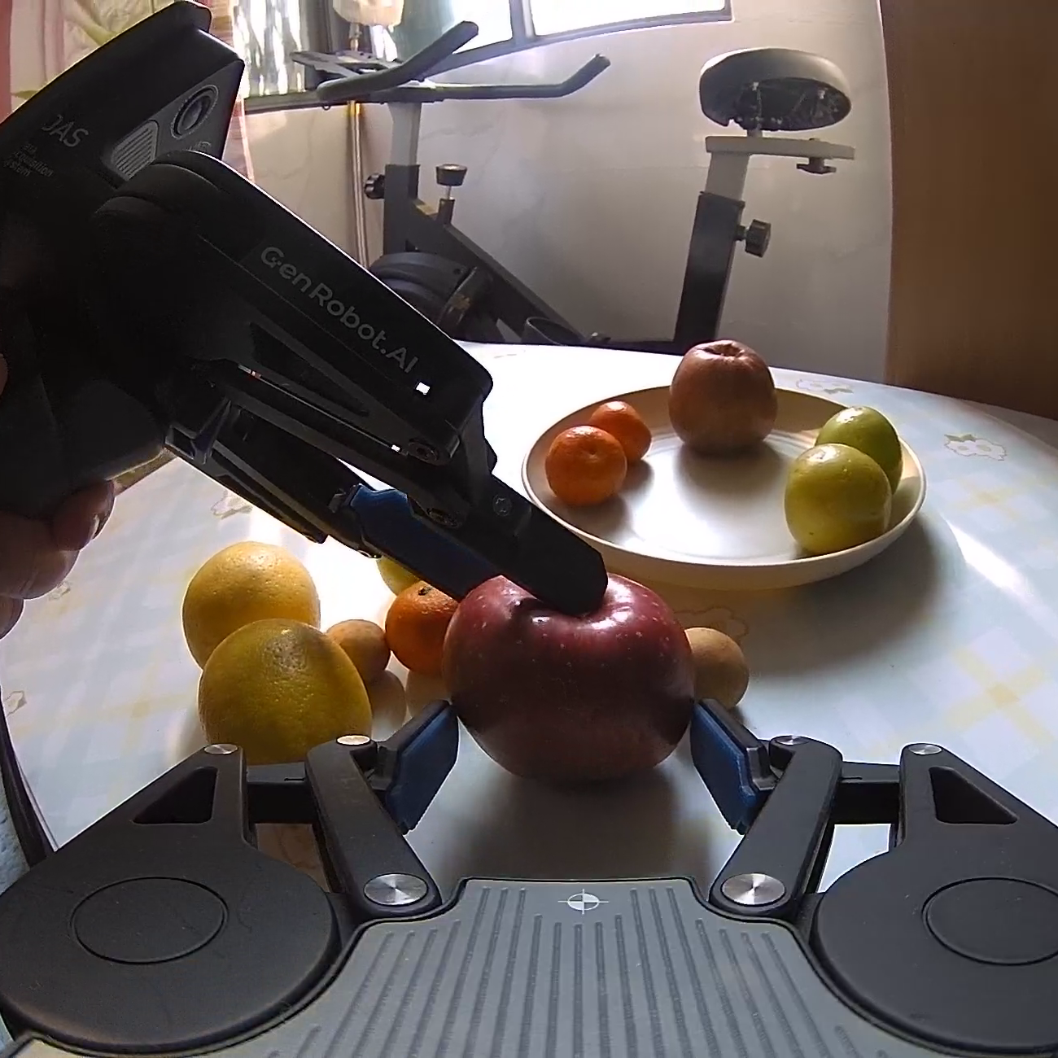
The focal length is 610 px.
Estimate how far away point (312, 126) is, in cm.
104.8
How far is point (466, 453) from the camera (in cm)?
12.1
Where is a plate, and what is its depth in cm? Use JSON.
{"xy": [692, 519], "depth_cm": 27.9}
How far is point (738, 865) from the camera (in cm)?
6.2
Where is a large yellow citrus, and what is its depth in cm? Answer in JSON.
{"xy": [280, 688], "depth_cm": 14.8}
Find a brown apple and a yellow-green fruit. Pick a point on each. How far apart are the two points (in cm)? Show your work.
Brown apple: pixel (723, 387), depth ≈ 30.0 cm
Yellow-green fruit: pixel (837, 490), depth ≈ 21.8 cm
Offset in the image plane ≈ 6.7 cm
Depth offset = 30.0 - 21.8 = 8.2 cm
Total distance = √(offset in the image plane² + depth offset²) = √(6.7² + 8.2²) = 10.6 cm
